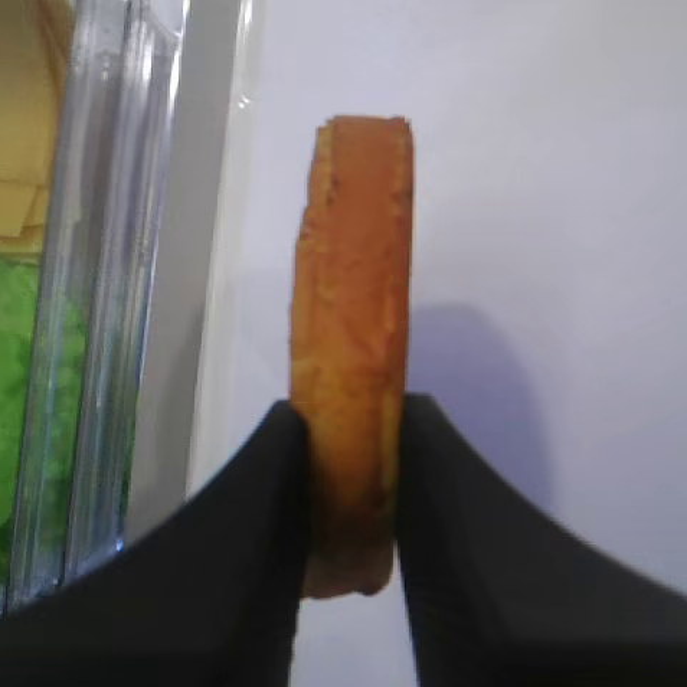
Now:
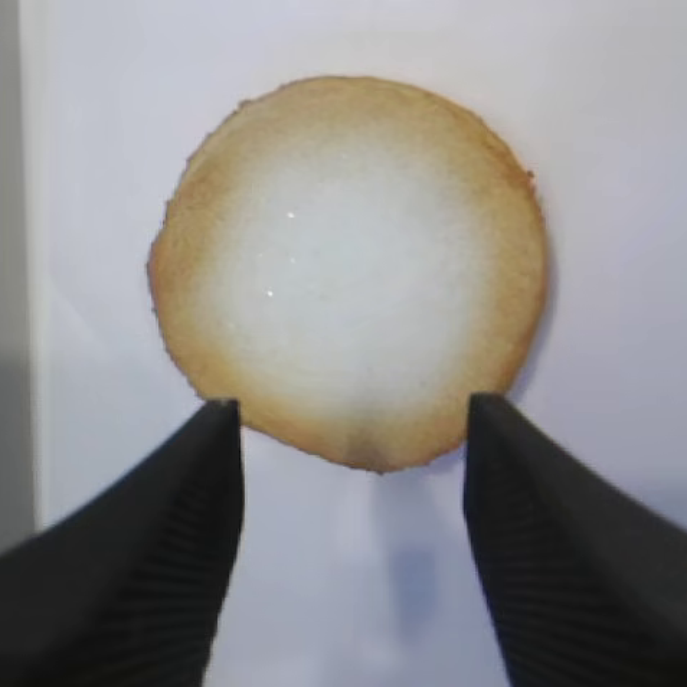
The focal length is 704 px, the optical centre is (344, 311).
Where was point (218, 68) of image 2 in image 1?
hidden
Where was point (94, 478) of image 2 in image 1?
hidden
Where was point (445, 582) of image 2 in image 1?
hidden
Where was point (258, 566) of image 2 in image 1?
hidden
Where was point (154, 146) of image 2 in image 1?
hidden
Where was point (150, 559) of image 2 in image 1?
on the gripper
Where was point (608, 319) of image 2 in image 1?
out of view
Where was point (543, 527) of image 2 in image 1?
on the gripper
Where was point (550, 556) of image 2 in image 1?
on the gripper
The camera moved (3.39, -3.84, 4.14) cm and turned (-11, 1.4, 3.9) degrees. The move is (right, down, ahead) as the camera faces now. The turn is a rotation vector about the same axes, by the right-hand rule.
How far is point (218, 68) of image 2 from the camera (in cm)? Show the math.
In image 1: hidden, so can't triangulate
Estimated depth ≈ 18.2 cm
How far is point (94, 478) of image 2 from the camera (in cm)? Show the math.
In image 1: hidden, so can't triangulate
Estimated depth ≈ 21.4 cm
